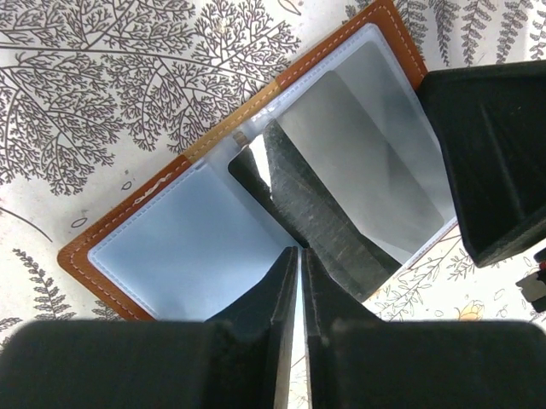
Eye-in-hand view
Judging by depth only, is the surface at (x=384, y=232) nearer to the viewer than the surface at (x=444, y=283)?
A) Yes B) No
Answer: A
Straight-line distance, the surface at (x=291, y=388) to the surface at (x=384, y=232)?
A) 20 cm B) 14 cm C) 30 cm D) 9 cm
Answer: D
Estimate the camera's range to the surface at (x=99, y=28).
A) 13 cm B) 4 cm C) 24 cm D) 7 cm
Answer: A
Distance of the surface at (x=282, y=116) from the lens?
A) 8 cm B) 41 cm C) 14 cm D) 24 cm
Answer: C
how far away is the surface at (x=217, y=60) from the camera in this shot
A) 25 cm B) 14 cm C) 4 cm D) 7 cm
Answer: B
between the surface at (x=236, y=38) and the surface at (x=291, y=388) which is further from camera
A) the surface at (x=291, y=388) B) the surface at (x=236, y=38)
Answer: B
